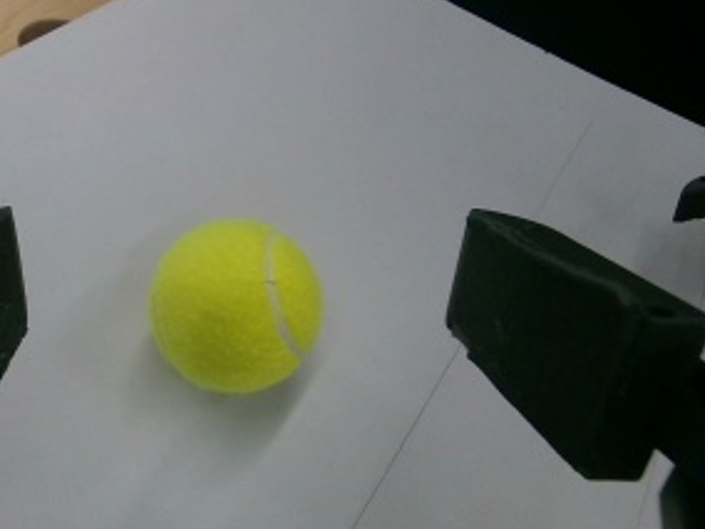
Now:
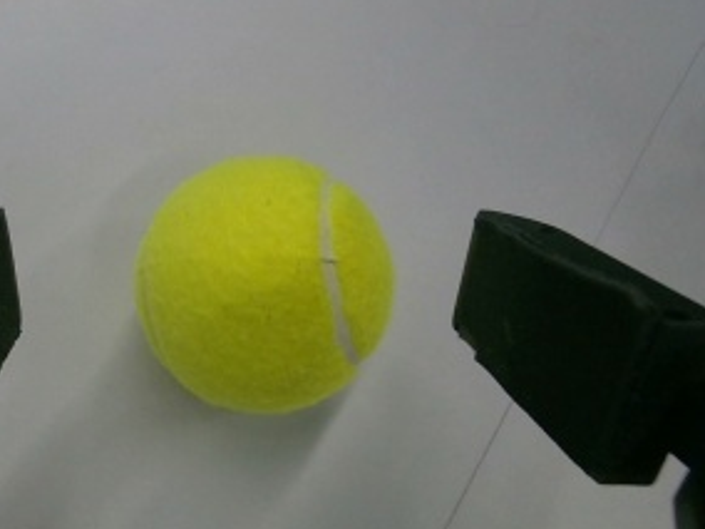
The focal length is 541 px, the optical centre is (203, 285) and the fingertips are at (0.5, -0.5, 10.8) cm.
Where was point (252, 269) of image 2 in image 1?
[221, 288]
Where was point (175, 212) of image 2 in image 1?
[173, 256]
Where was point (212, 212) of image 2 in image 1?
[196, 254]
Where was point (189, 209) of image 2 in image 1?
[183, 254]
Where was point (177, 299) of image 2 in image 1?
[175, 310]
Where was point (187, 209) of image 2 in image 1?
[181, 254]
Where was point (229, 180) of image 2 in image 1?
[207, 234]
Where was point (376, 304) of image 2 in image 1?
[304, 310]
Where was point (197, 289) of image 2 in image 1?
[187, 302]
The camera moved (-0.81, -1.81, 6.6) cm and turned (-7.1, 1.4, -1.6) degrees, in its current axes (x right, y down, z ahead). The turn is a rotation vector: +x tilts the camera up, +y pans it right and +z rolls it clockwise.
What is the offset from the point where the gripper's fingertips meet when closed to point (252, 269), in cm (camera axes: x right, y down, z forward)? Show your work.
Same point in image 1: (221, 288)
Lens distortion: small
Corrected for the turn = (221, 288) rotated by (7.1, -1.4, 1.6) degrees = (209, 221)
Disparity in y = 221 − 269 = -48 px
Pixels from centre = 221 − 285 = -64 px
Depth = (focal length × move down − pixels from centre × move ahead) / disparity = (541 × (-1.81) − (-64) × 6.6) / (-48) = (-979.21 − (-422.4)) / (-48) = -556.81 / (-48) = 11.6 cm
Right of the camera = (x − centre x) × depth / focal length = (252 − 203) × 11.6 / 541 = 1.1 cm
Down from the camera = (y − centre y) × depth / focal length = (269 − 285) × 11.6 / 541 = -0.3 cm
From the fingertips = (right, down, depth) − fingertips = (1.1, -0.3, 11.6) − (0.5, -0.5, 10.8) = (0.6, 0.2, 0.8) cm
Would the fingertips close on that exact spot? maybe
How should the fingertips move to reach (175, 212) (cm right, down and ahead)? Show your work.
Same point in image 1: (173, 256)
Lens distortion: small
Corrected for the turn = (173, 256) rotated by (7.1, -1.4, 1.6) degrees = (161, 187)
Disparity in y = 187 − 212 = -25 px
Pixels from centre = 187 − 285 = -98 px
Depth = (focal length × move down − pixels from centre × move ahead) / disparity = (541 × (-1.81) − (-98) × 6.6) / (-25) = (-979.21 − (-646.8)) / (-25) = -332.41 / (-25) = 13.3 cm
Right of the camera = (x − centre x) × depth / focal length = (175 − 203) × 13.3 / 541 = -0.7 cm
Down from the camera = (y − centre y) × depth / focal length = (212 − 285) × 13.3 / 541 = -1.8 cm
From the fingertips = (right, down, depth) − fingertips = (-0.7, -1.8, 13.3) − (0.5, -0.5, 10.8) = (-1.2, -1.3, 2.5) cm
Would the fingertips close on that exact spot? no
